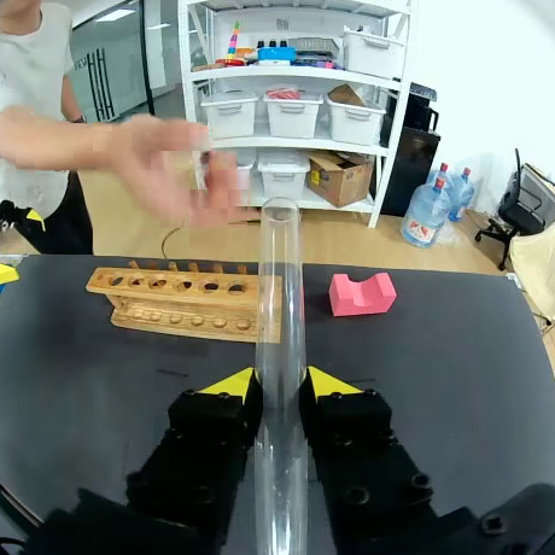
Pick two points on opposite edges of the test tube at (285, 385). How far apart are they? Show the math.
Actual size ≈ 1.8 cm
Opposite edges: (258, 385), (301, 385)
Size in the image = 301 - 258 = 43 px
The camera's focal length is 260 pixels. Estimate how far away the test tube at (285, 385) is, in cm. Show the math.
Depth = focal length · actual size / size in the image = 260 · 1.8 / 43 = 10.9 cm
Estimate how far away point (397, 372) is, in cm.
28.3
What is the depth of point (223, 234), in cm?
159.5
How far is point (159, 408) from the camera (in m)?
0.237
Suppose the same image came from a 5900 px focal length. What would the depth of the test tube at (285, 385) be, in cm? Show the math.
Depth = focal length · actual size / size in the image = 5900 · 1.8 / 43 = 247.0 cm
